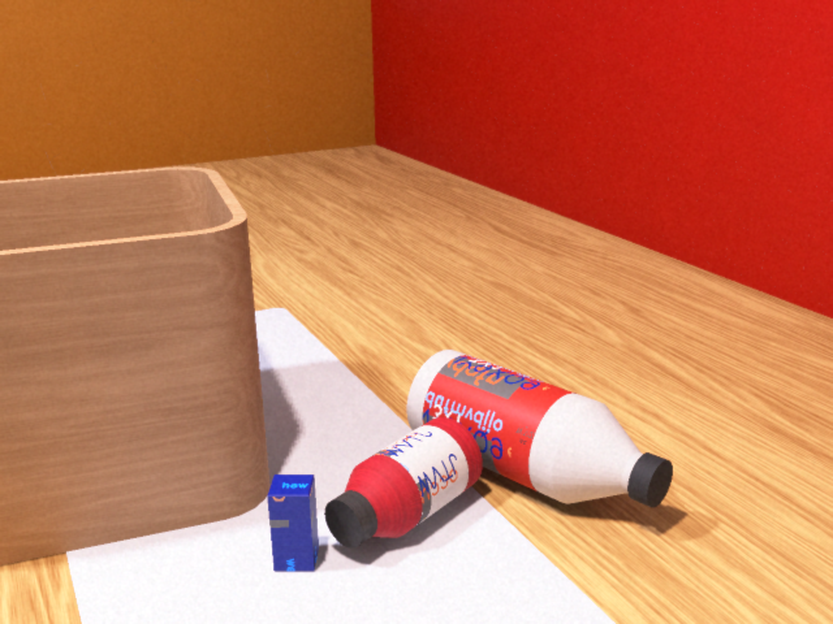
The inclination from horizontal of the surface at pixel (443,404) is 65 deg.
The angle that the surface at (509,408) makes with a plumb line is 48 deg.
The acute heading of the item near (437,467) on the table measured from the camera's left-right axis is 51 deg.
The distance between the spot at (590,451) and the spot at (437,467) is 4 inches.
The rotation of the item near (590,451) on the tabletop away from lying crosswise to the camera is 44 deg.
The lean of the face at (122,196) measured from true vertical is 0 deg.
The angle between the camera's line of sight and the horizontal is 21 deg.
